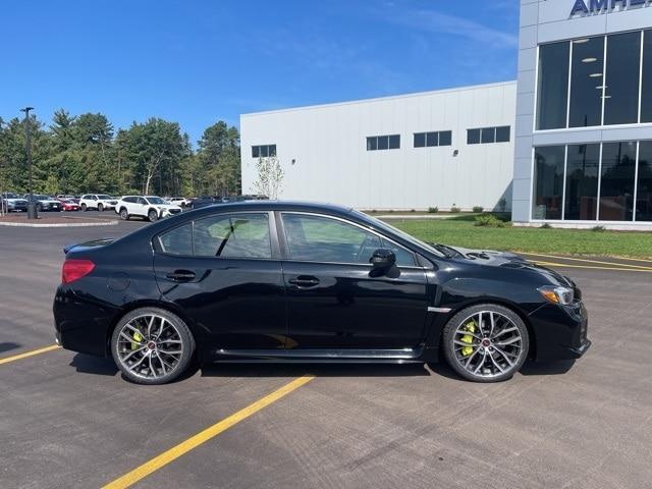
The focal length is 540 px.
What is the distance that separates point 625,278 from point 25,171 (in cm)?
8195

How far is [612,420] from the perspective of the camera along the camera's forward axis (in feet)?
12.6

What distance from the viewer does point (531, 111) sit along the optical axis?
75.5 ft

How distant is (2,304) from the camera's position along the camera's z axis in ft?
26.1

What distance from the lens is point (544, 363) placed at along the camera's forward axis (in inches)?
200

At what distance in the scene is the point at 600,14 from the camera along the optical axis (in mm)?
21344

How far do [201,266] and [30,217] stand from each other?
32.5 m

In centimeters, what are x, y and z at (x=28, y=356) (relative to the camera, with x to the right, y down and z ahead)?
(-302, 113, 546)

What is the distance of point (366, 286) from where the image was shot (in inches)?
177

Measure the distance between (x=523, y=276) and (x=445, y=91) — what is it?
42.5 meters

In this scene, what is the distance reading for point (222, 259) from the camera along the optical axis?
466cm

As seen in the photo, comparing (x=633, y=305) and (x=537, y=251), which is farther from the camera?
(x=537, y=251)

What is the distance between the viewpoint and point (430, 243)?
17.3 ft

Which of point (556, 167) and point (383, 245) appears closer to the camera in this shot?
point (383, 245)

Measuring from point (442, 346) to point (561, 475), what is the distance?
1610 millimetres

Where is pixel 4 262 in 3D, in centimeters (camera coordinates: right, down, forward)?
(-765, 42, 1282)

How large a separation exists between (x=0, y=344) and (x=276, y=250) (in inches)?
138

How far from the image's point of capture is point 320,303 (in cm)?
451

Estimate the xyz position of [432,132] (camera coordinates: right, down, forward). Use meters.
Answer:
(8.93, -9.36, 45.19)

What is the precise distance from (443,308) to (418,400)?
2.62 feet

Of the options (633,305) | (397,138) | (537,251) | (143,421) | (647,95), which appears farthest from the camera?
(397,138)

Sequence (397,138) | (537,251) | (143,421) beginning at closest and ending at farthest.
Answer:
(143,421)
(537,251)
(397,138)

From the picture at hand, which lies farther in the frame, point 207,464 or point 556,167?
point 556,167
